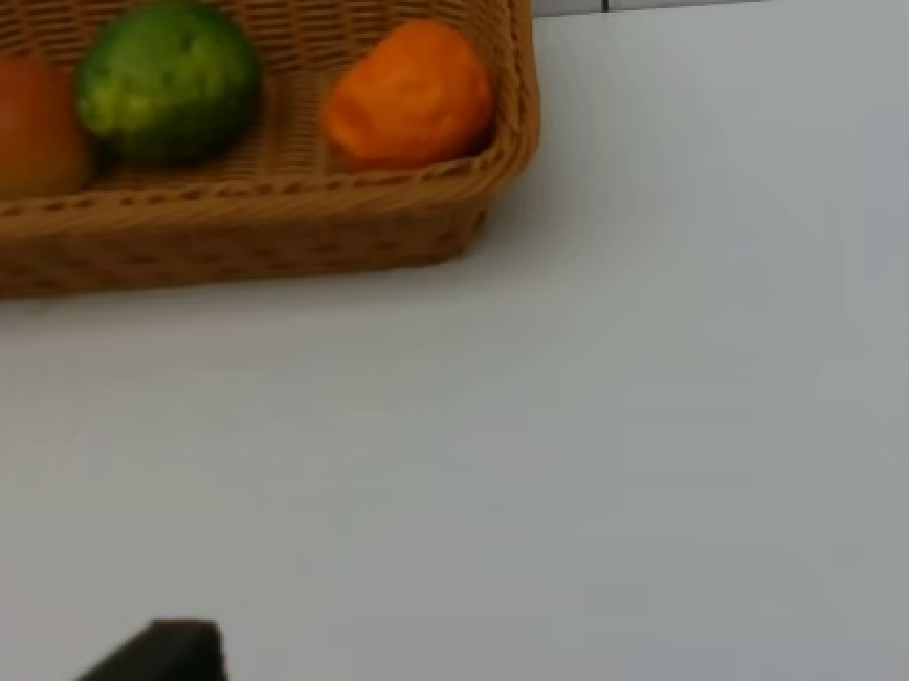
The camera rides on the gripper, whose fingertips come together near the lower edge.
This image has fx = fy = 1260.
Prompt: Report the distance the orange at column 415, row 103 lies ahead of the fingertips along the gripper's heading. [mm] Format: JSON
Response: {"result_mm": 415}

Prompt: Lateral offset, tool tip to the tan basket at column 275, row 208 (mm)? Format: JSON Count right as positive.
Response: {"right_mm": -134}

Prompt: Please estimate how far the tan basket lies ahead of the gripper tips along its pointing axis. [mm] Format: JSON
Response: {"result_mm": 372}

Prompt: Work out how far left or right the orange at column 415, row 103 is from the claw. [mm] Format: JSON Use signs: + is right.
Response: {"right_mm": -85}

